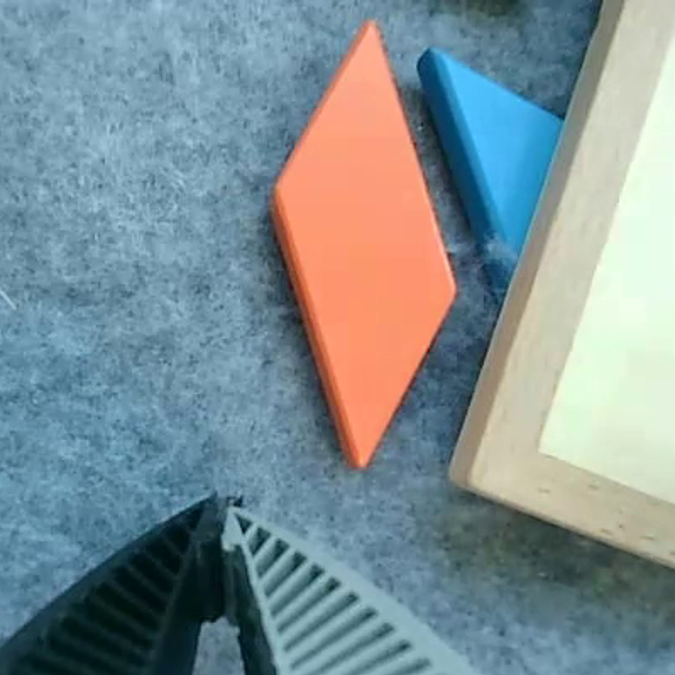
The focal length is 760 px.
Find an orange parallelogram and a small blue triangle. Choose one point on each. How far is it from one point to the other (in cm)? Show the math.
Orange parallelogram: pixel (356, 220), depth ≈ 12.6 cm
Small blue triangle: pixel (498, 139), depth ≈ 13.0 cm
Gap across the image ≈ 2.8 cm
Depth gap = 13.0 - 12.6 = 0.4 cm
Distance = sqrt(gap across the image^2 + depth gap^2) = sqrt(2.8^2 + 0.4^2) = 2.8 cm
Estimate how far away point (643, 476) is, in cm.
13.4
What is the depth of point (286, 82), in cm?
13.4
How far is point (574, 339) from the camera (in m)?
0.122
